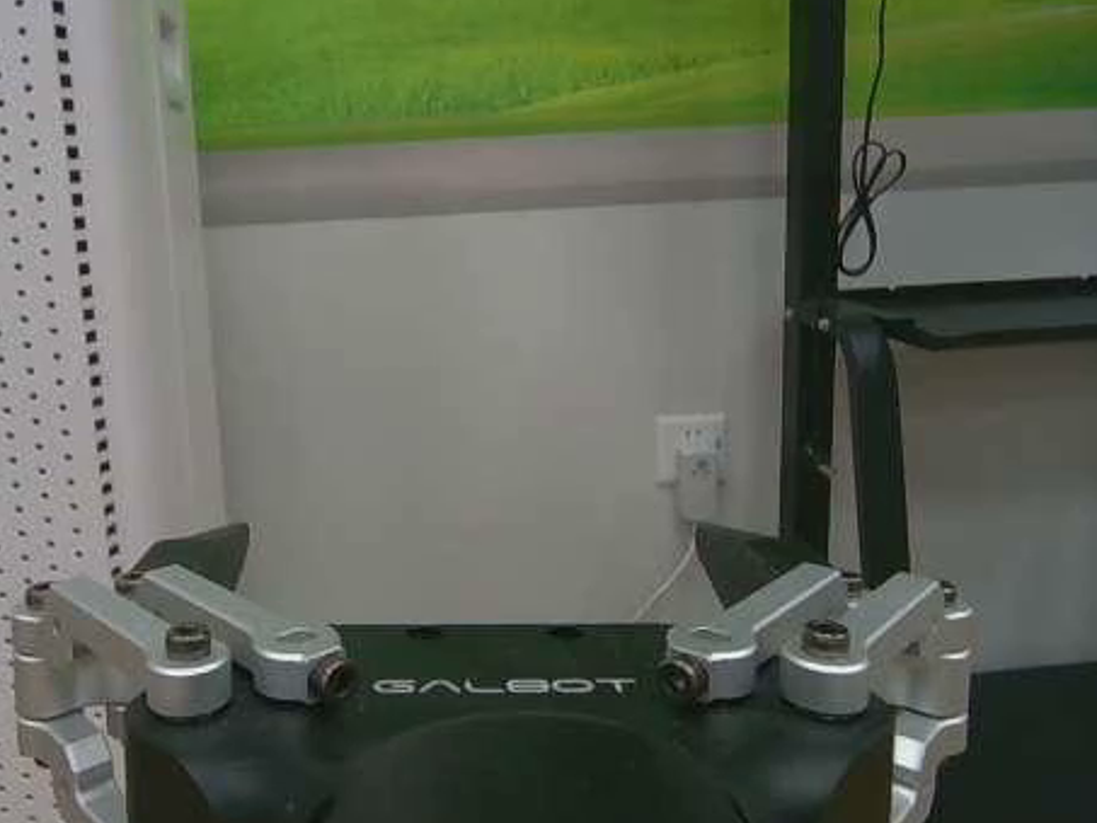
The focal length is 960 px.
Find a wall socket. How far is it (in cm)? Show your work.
Pixel: (693, 441)
Edges: (657, 450), (725, 450)
Apparent size = 725 − 657 = 68 px
Actual size ≈ 8.0 cm
Depth = focal length × actual size ÷ apparent size = 960 × 8.0 ÷ 68 = 112.9 cm
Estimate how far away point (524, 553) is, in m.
1.155
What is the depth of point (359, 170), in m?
1.070
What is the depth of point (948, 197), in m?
1.101
